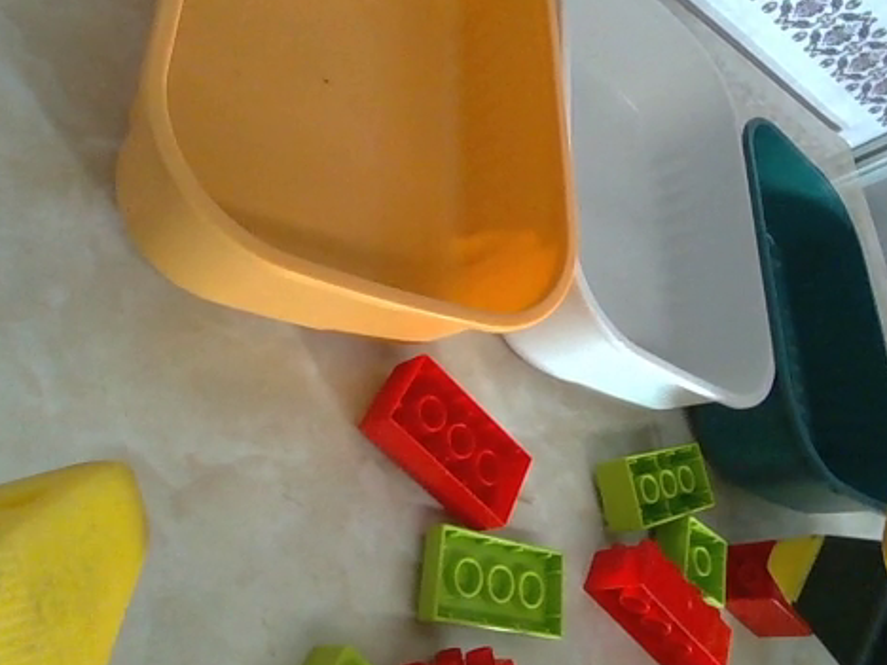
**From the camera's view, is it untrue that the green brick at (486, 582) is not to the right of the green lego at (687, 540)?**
no

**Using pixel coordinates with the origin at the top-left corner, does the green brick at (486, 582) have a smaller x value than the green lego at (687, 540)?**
yes

